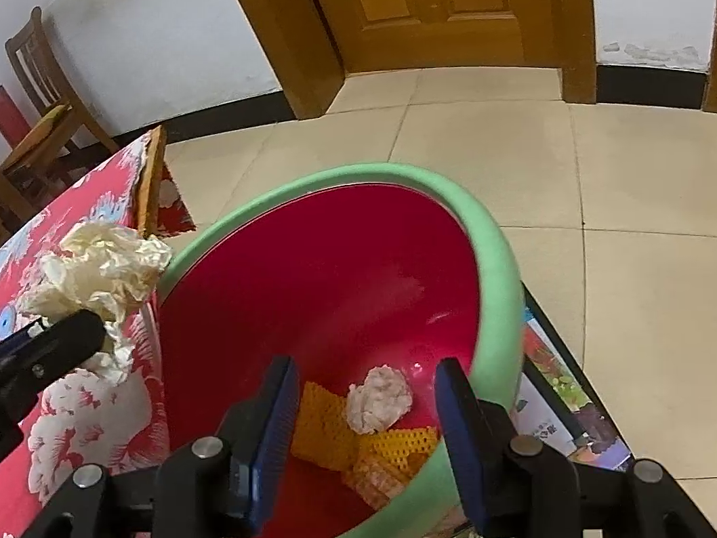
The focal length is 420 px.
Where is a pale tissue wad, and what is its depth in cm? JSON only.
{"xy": [379, 398], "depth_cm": 38.4}
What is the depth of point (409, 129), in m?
1.170
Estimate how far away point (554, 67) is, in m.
1.158
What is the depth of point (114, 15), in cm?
115.4
